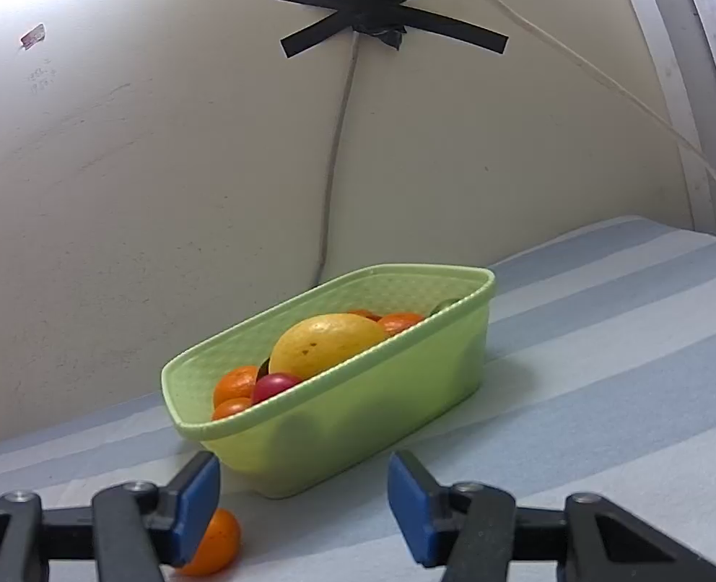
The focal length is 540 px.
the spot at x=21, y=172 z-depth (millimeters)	456
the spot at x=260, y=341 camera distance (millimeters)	364
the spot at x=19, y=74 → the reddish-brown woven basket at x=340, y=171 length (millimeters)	no reddish-brown woven basket visible
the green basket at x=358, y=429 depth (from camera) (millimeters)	229
